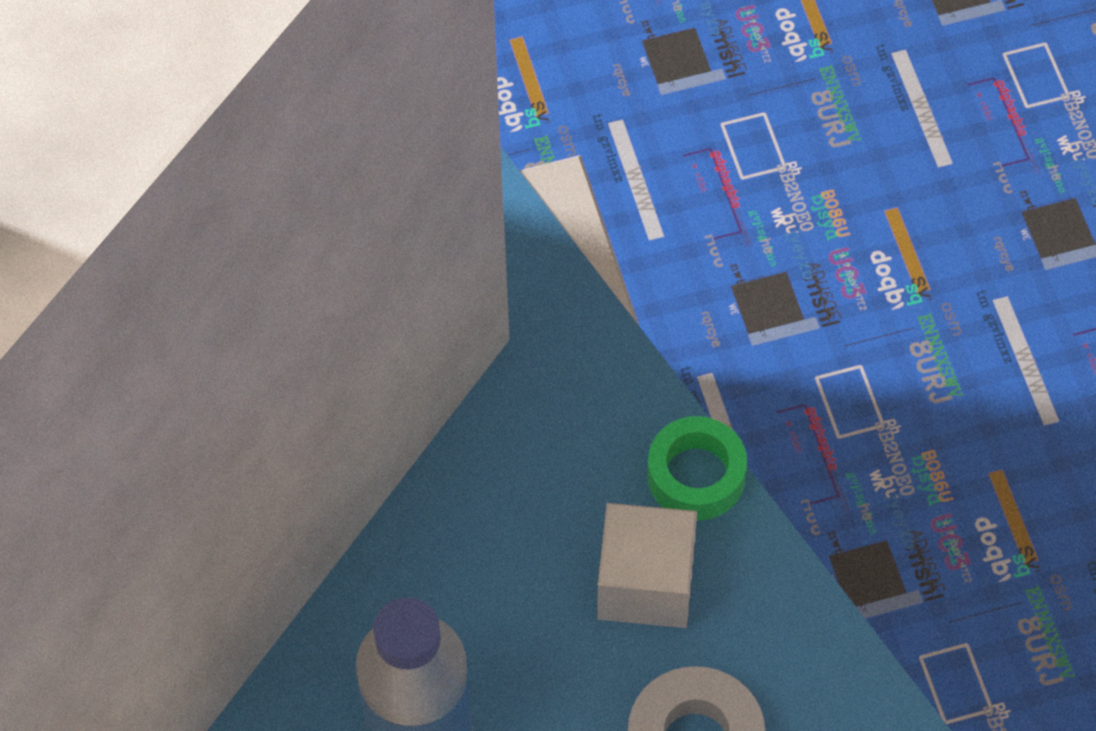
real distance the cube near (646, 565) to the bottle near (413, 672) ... 0.16 m
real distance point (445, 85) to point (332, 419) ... 0.18 m
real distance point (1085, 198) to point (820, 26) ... 0.28 m
